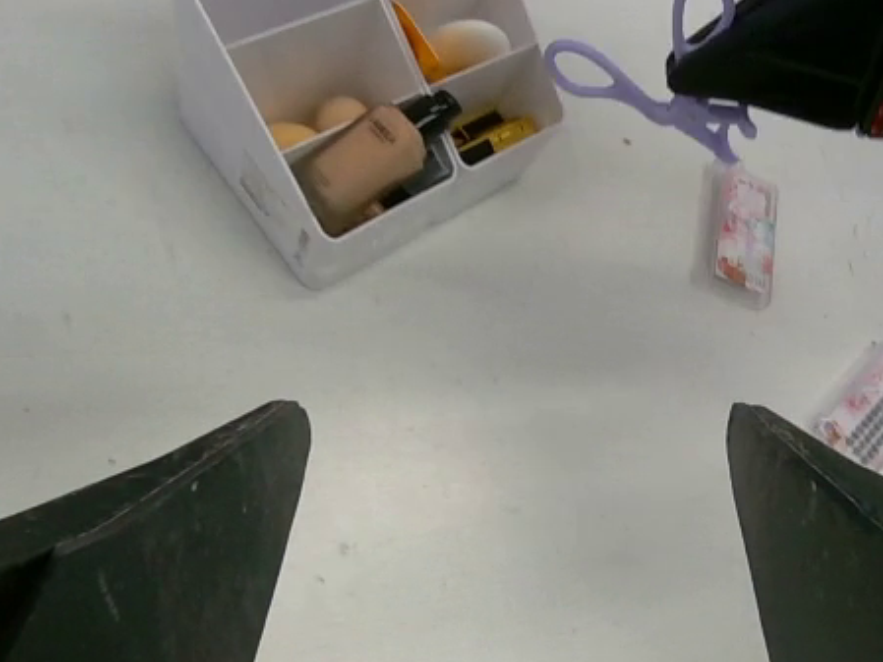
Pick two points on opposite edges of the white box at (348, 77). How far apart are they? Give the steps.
Physical size ≈ 21.4 cm
Edge pixels: (193, 135), (525, 12)
Apparent size = √((525 − 193)² + (135 − 12)²) = 354 px
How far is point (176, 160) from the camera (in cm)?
45.9
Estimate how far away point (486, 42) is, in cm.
46.5
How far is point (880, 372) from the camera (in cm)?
63.6
